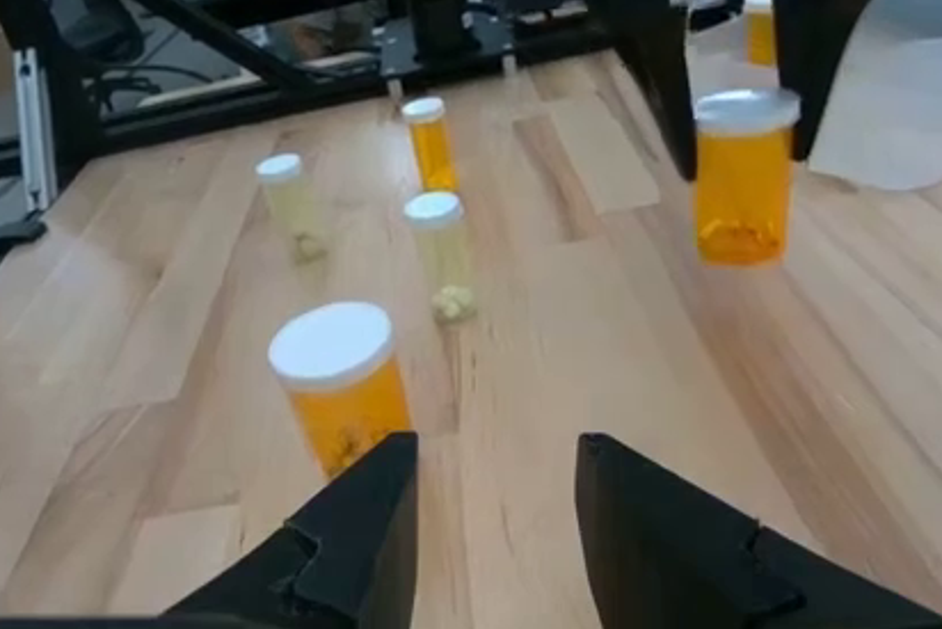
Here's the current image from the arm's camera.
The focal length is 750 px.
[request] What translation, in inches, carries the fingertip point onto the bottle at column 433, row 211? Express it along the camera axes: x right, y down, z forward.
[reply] (-0.5, -2.9, 9.1)
